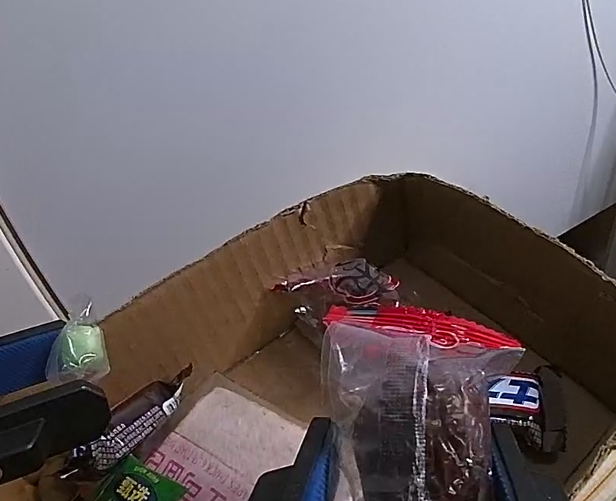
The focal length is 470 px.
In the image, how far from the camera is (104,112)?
8.39 inches

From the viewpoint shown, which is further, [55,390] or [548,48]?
[548,48]

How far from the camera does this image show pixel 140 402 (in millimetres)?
188

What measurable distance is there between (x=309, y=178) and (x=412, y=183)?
2.86 inches

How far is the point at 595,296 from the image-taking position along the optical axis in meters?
0.166

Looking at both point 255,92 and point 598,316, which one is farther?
point 255,92

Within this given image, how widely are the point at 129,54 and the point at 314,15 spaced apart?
99mm

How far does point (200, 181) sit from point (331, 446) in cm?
18.9

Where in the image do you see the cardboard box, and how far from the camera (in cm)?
(601,306), 16.4 cm

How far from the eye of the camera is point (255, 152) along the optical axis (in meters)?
0.266

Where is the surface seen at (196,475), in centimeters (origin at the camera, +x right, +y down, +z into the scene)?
(-4.3, 7.8, 15.4)

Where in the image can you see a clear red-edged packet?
[417,444]

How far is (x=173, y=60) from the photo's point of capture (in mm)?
216

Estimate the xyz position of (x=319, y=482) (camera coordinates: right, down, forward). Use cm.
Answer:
(0.1, 4.8, 9.0)

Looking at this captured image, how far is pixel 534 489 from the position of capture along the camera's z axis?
0.076m

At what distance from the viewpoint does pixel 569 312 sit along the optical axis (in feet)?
0.601

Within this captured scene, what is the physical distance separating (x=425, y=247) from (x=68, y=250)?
200mm

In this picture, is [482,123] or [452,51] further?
[482,123]

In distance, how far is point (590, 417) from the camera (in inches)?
6.83

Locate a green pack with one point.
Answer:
(137, 494)
